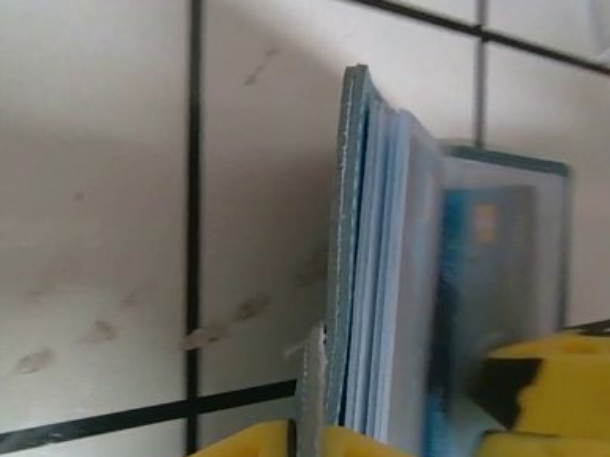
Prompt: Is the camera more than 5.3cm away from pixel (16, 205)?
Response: yes

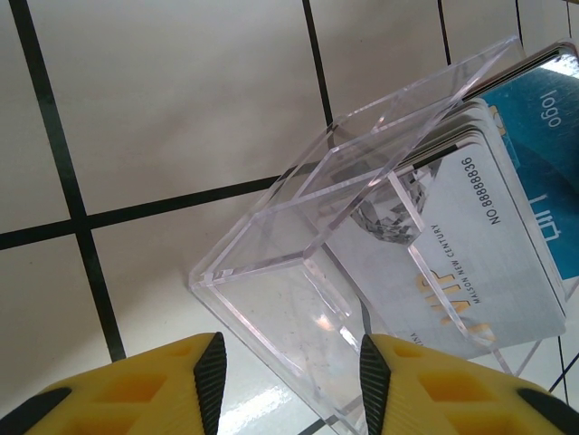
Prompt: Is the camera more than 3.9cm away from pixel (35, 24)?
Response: yes

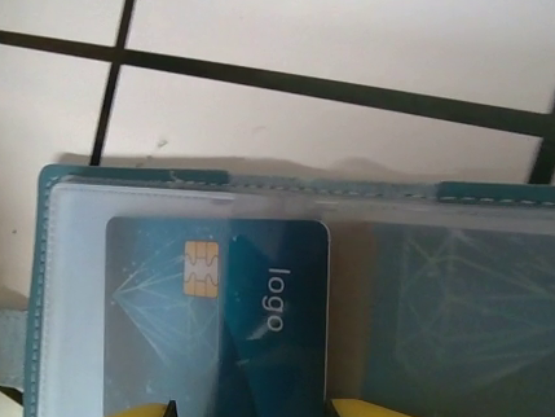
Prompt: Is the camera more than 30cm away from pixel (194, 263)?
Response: no

